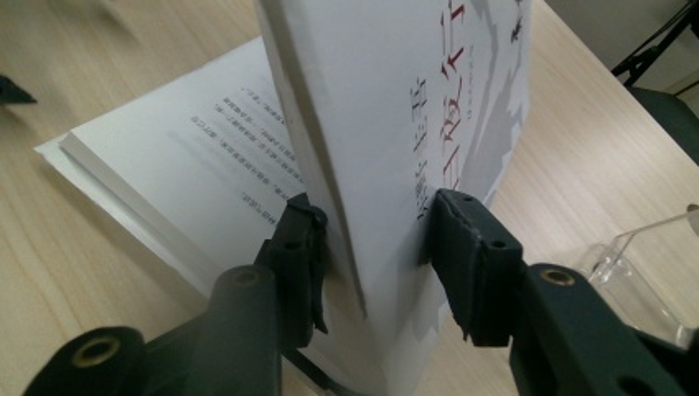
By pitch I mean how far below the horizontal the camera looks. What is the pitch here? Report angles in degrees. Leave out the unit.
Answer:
55
